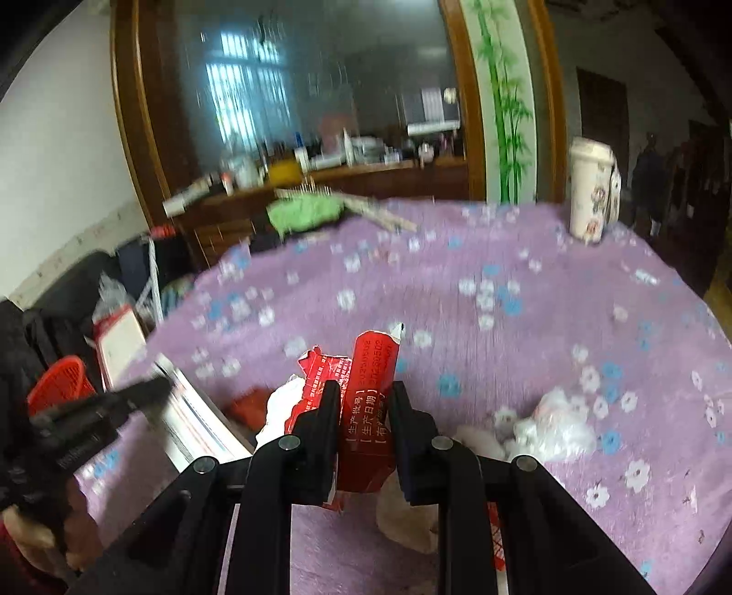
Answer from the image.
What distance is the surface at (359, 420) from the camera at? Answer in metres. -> 0.10 metres.
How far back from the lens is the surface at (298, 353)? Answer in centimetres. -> 28 centimetres.
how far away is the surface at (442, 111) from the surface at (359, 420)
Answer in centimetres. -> 92 centimetres.
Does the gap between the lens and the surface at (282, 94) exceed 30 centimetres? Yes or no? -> Yes.
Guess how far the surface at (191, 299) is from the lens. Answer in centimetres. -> 42 centimetres.
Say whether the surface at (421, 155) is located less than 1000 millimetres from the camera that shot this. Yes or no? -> Yes.
